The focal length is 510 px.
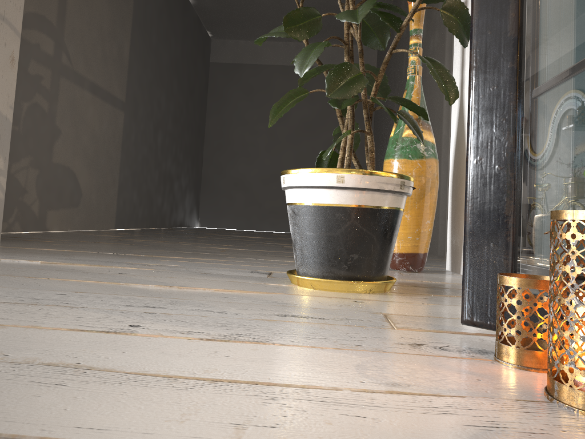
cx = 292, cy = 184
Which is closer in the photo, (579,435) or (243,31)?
(579,435)

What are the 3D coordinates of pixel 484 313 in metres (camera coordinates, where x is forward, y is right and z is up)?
(0.80, 0.30, -0.20)

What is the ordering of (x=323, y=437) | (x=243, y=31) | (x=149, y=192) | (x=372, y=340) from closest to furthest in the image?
(x=323, y=437), (x=372, y=340), (x=149, y=192), (x=243, y=31)

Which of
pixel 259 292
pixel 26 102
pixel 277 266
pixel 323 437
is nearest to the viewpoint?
pixel 323 437

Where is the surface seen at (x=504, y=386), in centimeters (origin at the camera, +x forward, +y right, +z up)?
(54, 23, -21)

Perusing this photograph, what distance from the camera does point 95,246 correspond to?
7.65ft

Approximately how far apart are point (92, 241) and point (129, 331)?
212 centimetres

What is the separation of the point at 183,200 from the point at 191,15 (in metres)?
2.49

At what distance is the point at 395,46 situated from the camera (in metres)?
1.31

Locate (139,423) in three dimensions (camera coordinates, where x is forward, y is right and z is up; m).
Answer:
(0.39, -0.12, -0.18)

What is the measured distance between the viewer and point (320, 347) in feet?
2.17

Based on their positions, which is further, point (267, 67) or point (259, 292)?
point (267, 67)

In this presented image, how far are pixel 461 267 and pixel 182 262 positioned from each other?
3.39ft

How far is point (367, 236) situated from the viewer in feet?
4.02

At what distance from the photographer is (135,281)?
119 cm

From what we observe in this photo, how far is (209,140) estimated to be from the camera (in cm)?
794

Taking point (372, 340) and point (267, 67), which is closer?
point (372, 340)

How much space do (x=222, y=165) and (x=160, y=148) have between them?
217 cm

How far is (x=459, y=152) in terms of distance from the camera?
80.0 inches

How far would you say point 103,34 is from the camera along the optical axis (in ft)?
13.6

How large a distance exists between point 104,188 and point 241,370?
4106 mm

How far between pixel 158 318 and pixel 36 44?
9.87 feet

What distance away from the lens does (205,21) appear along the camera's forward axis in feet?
24.1
